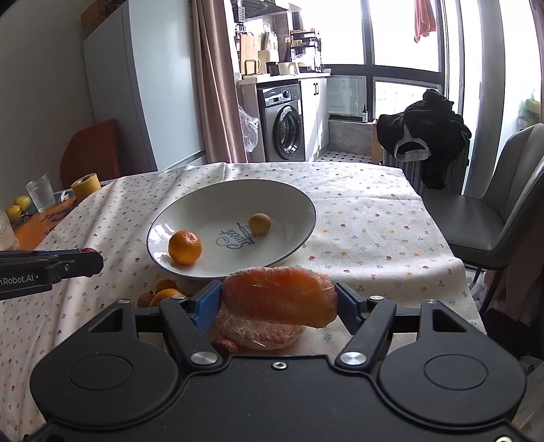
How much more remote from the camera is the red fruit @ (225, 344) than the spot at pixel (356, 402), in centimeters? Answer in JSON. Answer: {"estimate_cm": 13.6}
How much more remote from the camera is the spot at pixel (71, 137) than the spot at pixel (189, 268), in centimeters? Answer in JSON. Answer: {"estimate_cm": 72.2}
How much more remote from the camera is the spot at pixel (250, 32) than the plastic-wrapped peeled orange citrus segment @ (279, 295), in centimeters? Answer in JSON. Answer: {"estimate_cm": 129.7}
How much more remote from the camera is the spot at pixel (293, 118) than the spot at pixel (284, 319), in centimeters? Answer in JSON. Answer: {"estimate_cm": 182.1}
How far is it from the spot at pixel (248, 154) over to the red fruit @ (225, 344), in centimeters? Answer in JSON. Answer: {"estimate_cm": 153.4}
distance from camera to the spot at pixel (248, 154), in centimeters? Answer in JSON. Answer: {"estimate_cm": 160.1}
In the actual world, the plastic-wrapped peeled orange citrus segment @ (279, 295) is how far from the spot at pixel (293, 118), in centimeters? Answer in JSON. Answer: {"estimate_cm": 203.5}
